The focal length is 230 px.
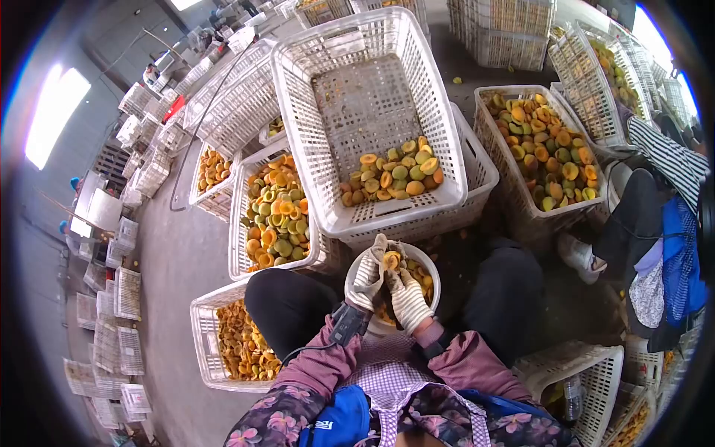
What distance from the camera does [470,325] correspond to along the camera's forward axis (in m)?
0.358

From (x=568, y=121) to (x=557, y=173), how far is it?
25.1 cm

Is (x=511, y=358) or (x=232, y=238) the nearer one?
(x=511, y=358)

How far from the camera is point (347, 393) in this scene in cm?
27.6

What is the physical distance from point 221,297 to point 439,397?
78.3cm

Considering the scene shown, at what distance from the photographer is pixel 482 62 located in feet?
3.249

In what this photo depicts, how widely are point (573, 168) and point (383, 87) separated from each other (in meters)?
0.665

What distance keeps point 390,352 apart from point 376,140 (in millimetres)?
625

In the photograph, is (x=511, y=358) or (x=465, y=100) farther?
(x=465, y=100)

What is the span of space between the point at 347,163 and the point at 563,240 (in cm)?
82.7

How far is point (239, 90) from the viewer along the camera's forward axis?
664 mm

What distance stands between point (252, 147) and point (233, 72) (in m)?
0.428

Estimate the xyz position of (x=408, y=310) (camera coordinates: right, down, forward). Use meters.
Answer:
(0.069, 0.136, 0.361)

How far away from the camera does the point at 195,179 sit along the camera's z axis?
949mm

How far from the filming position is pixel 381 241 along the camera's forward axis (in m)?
0.420

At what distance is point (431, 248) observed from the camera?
79.7 cm

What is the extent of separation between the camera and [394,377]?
338 mm

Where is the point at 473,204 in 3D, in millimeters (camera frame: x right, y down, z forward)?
(328, -75, 648)

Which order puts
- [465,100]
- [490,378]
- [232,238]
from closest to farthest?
1. [490,378]
2. [232,238]
3. [465,100]

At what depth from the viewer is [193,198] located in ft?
2.968

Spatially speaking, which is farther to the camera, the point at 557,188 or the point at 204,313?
the point at 204,313

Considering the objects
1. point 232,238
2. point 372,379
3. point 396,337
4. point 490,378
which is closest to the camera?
point 490,378

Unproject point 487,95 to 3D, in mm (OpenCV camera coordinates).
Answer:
(437, -486, 643)
